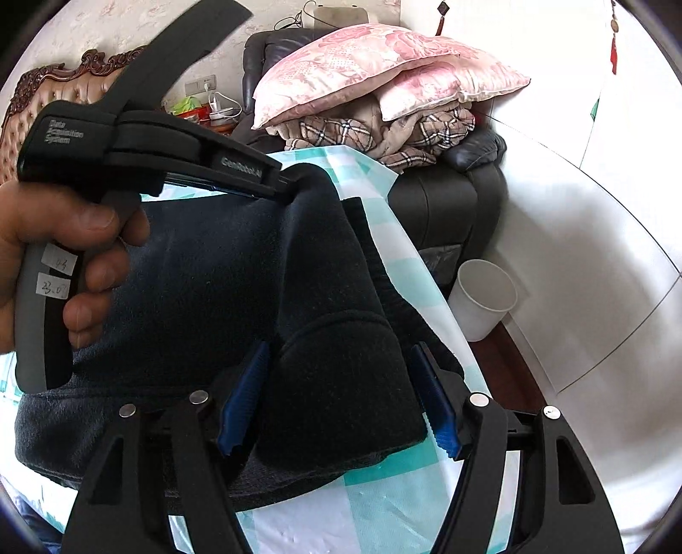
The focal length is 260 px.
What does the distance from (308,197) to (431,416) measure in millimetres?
143

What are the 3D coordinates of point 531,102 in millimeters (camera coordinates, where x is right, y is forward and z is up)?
(575, 495, 545)

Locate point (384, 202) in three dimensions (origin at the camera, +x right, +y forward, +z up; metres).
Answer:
(0.049, 0.303, 0.094)

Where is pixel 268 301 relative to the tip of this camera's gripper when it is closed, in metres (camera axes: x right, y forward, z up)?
(-0.044, 0.015, 0.025)

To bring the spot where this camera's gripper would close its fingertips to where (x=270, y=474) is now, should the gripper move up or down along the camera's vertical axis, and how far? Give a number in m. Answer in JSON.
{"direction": "down", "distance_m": 0.028}

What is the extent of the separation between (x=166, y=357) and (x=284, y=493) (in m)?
0.10

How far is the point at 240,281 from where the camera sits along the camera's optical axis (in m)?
0.15

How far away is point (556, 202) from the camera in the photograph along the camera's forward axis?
54.8 cm

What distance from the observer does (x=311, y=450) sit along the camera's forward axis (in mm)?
67

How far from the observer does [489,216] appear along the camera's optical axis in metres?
0.74

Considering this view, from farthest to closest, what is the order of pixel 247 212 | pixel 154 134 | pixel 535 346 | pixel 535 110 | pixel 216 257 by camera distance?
pixel 535 346
pixel 535 110
pixel 247 212
pixel 216 257
pixel 154 134

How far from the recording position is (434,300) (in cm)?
20.1

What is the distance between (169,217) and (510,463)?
328 millimetres

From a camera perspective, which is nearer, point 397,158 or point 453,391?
point 453,391

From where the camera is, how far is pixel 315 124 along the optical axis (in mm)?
574

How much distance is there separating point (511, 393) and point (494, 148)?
0.85 meters

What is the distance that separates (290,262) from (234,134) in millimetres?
785

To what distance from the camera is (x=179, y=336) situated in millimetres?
126

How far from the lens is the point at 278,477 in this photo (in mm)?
66

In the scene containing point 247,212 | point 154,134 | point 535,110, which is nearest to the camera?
point 154,134

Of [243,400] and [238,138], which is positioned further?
[238,138]

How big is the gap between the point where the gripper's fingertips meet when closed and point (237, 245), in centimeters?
10.5

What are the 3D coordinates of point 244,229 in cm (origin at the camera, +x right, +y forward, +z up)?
(-7.2, 17.8, 3.7)

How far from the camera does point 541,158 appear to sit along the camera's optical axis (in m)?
0.55

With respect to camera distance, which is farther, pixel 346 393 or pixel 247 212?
pixel 247 212

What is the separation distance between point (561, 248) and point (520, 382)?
1.680ft

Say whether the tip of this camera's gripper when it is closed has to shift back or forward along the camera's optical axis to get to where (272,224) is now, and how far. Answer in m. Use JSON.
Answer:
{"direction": "forward", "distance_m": 0.049}
